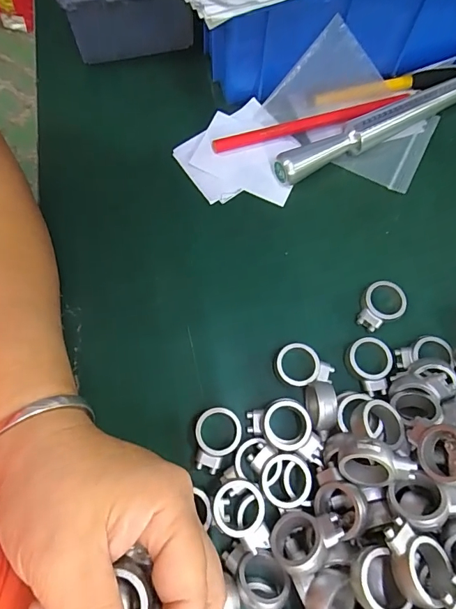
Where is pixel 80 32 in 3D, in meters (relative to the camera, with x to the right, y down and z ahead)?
(-0.109, -0.200, 0.300)

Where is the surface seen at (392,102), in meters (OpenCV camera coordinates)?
(0.119, -0.147, 0.296)

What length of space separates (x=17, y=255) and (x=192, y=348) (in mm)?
111

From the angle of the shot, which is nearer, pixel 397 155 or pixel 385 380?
pixel 385 380

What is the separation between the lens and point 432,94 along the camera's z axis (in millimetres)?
298

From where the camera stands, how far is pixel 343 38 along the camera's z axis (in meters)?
0.270

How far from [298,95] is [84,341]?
0.229 m

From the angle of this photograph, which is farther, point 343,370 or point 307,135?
point 307,135

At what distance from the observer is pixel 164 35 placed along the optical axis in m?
0.315

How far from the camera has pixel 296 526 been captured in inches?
8.17

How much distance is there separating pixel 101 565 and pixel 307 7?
0.299 meters

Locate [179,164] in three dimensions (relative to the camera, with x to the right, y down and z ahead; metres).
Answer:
(-0.035, -0.101, 0.294)

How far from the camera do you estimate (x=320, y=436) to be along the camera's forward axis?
0.219m

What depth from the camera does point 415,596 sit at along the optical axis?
169 millimetres

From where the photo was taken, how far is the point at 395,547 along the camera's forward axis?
0.569ft

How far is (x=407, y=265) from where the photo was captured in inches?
10.73

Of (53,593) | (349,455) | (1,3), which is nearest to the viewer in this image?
(53,593)

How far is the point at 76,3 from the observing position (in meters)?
0.279

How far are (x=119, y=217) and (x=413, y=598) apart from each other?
0.861 ft

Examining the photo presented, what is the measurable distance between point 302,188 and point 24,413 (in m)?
0.223

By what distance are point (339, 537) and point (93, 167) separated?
10.99 inches

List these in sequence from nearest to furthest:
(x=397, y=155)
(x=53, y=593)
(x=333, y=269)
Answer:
(x=53, y=593) → (x=333, y=269) → (x=397, y=155)

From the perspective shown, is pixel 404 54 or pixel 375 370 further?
pixel 404 54
